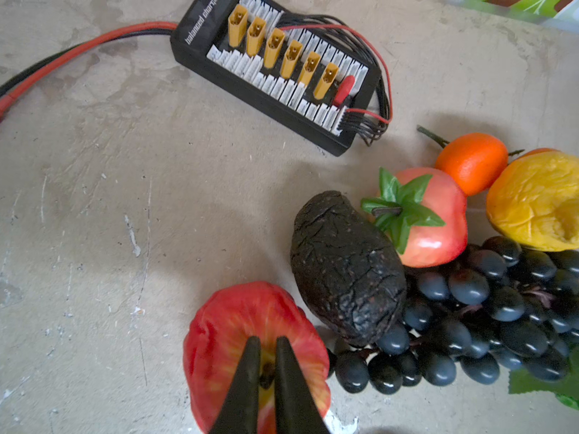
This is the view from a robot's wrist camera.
| depth order the point at column 62, row 194 vs the point at column 450, row 20 - farther | The point at column 450, row 20 |
| dist the point at column 146, row 304 to the point at column 491, row 349 | 21 cm |
| depth at the point at column 296, row 232 | 15 cm |
| estimated 3D distance, the point at column 162, row 234 to the point at column 296, row 232 | 9 cm |
